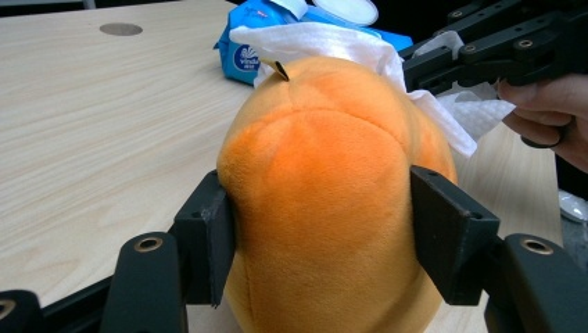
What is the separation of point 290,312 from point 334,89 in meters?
0.065

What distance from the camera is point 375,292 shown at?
0.082m

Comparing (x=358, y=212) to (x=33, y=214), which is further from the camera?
(x=33, y=214)

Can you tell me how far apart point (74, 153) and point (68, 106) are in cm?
6.6

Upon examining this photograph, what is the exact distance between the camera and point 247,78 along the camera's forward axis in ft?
1.045

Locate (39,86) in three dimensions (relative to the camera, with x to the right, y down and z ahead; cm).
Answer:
(-22.4, -7.1, 26.3)

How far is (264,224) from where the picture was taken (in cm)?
8.2

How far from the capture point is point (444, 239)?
0.073 metres

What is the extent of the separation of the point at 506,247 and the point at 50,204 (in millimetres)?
220

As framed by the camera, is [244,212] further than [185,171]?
No

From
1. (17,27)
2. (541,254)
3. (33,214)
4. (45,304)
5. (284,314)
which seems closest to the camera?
(541,254)

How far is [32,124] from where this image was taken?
226 mm

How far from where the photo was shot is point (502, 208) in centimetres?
24.4

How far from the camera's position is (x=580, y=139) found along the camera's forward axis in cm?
19.3

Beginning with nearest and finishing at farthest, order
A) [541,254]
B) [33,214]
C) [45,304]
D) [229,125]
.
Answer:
[541,254], [45,304], [33,214], [229,125]

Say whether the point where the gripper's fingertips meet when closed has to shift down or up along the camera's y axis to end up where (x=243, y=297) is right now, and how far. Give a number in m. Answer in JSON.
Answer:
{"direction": "down", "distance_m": 0.032}

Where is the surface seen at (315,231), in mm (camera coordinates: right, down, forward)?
(6, 17, 79)

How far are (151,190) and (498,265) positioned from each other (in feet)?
0.625

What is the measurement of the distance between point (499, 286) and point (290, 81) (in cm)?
7.7

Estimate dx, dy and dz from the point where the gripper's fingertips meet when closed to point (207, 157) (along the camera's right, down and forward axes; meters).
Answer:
(-0.076, -0.015, 0.116)

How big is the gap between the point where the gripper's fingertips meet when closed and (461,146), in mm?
90

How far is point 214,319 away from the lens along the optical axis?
0.464 feet

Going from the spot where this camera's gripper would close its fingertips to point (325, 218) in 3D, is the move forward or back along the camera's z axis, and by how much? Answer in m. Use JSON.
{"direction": "back", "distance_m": 0.035}

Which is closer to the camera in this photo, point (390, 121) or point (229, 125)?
point (390, 121)

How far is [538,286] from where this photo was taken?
2.11 inches

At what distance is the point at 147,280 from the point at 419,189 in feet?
0.232

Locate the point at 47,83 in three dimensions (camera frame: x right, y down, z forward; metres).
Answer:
(-0.222, -0.075, 0.269)
